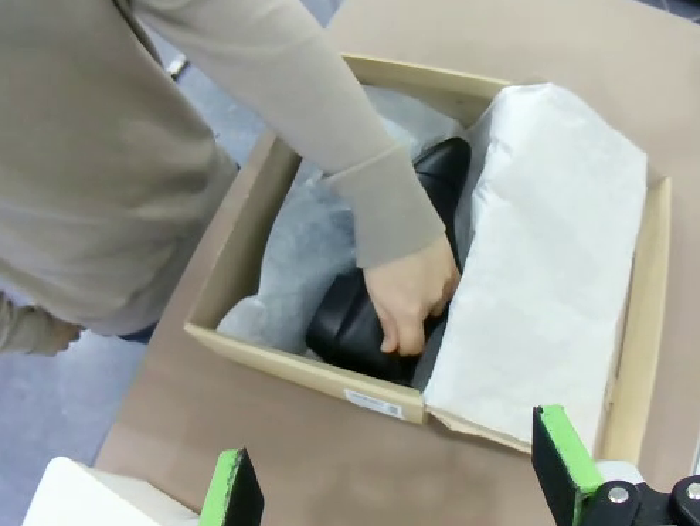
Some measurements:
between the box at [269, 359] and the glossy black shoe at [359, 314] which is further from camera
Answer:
The glossy black shoe.
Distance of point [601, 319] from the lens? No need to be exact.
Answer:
46cm.
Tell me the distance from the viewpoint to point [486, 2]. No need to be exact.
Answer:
71cm.
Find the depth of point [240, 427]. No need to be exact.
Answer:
50cm.
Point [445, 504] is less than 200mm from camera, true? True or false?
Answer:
False.
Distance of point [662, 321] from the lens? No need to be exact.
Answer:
48cm.
